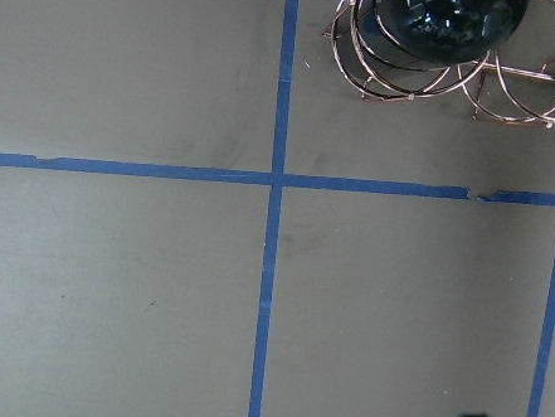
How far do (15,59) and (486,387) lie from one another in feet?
1.54

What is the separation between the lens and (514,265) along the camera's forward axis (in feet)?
1.62

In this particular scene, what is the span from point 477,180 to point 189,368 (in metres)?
0.28

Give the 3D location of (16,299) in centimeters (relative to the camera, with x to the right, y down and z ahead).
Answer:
(-21.3, 7.4, 46.2)

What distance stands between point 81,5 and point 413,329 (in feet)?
1.21

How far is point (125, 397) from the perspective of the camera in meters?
0.48

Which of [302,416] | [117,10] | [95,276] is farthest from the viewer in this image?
[302,416]

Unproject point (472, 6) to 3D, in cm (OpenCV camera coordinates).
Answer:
(8.9, -9.2, 27.3)

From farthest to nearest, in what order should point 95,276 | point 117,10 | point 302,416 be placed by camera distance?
point 302,416
point 95,276
point 117,10

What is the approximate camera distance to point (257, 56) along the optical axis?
0.45 meters

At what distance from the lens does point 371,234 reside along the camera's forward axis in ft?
1.57

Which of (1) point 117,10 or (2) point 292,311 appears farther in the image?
(2) point 292,311

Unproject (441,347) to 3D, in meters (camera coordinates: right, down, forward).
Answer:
(0.137, 0.117, 0.499)

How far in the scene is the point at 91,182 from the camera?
45.3 centimetres

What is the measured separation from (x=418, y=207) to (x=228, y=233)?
0.508 ft

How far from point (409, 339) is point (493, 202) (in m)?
0.13

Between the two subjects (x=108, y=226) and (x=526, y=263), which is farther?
(x=526, y=263)

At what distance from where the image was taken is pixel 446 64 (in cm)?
31.3

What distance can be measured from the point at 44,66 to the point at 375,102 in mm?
257

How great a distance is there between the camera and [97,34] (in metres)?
0.44

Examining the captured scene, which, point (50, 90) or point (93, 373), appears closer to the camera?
point (50, 90)

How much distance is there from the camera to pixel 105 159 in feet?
1.48

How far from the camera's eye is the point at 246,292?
478 millimetres
